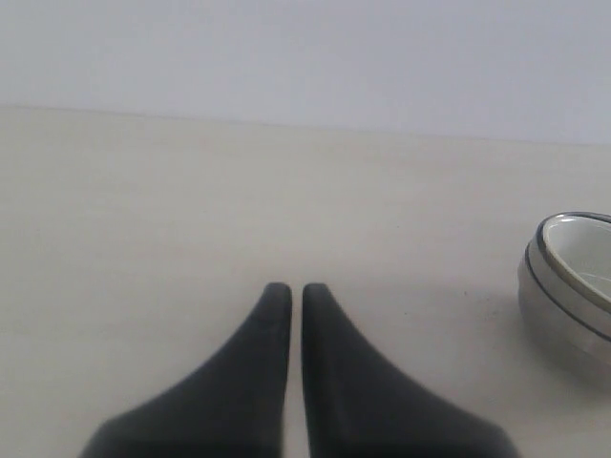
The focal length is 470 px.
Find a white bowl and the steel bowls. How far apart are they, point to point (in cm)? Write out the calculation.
White bowl: pixel (586, 258), depth ≈ 36.4 cm
Steel bowls: pixel (563, 315), depth ≈ 30.5 cm
Difference in the image plane ≈ 5.8 cm
Depth difference = 36.4 - 30.5 = 5.9 cm
Distance = √(difference in the image plane² + depth difference²) = √(5.8² + 5.9²) = 8.3 cm
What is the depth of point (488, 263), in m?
0.44
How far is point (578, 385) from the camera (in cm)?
32.8
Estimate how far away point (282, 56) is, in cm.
63.7
